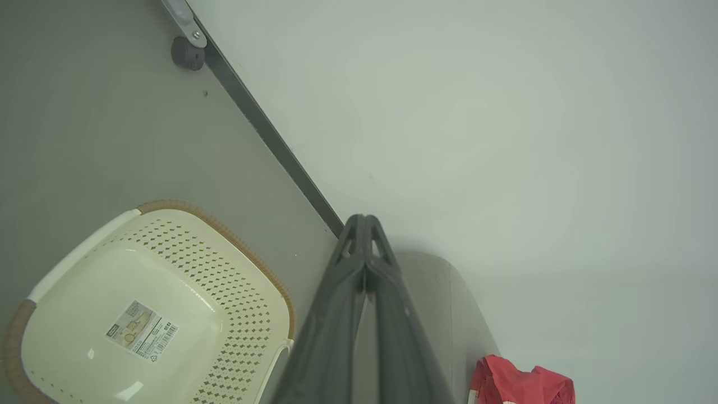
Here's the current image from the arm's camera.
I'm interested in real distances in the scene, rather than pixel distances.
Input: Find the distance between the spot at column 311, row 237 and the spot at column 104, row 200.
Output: Roughly 18.1 inches.
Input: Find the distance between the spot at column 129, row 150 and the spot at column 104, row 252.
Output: Roughly 6.6 inches.
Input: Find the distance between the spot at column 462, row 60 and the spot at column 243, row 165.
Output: Roughly 19.8 inches.
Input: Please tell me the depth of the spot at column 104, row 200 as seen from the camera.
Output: Roughly 15.1 inches.
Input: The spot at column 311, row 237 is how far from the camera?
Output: Roughly 30.2 inches.
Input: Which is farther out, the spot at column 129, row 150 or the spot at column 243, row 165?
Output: The spot at column 243, row 165.
